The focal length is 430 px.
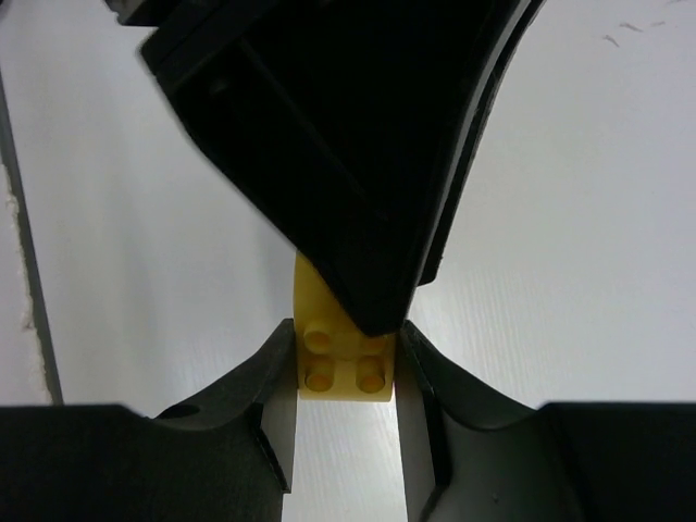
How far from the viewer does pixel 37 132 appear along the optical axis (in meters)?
0.33

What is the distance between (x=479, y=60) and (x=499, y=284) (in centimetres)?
26.8

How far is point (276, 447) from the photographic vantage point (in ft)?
0.30

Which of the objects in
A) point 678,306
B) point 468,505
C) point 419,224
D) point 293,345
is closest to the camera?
point 468,505

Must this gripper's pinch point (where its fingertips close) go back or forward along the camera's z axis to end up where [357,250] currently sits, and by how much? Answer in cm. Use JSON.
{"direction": "back", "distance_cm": 5.1}

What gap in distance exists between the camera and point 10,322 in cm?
32.2

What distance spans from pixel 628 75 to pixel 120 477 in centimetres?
39.6

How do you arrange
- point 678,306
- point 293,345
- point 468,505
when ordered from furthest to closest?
1. point 678,306
2. point 293,345
3. point 468,505

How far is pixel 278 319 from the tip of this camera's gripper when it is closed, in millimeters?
183

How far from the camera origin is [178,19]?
0.07 metres

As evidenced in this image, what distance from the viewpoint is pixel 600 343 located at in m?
0.32

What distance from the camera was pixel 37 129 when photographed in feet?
1.07

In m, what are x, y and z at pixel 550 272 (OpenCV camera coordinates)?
(0.146, 0.005, 0.319)

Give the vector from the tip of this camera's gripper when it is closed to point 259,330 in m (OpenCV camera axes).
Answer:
(-0.070, 0.027, 0.174)

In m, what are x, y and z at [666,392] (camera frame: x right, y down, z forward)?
(0.233, 0.094, 0.317)

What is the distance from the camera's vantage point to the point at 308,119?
0.08 metres

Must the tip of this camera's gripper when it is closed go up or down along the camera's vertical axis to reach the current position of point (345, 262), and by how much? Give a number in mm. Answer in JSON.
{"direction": "up", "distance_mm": 22}

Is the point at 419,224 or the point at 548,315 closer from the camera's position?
the point at 419,224

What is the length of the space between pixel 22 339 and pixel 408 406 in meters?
0.34

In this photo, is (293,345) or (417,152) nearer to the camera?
(417,152)

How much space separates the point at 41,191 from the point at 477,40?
36.9cm

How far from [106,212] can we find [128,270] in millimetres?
48

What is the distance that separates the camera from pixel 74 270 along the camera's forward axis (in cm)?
32.6

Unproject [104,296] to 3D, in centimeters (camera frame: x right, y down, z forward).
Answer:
(-19.3, 2.3, 32.6)

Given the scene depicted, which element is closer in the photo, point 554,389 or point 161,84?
point 161,84

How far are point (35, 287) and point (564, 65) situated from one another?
43.8cm

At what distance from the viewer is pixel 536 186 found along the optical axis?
0.32 m
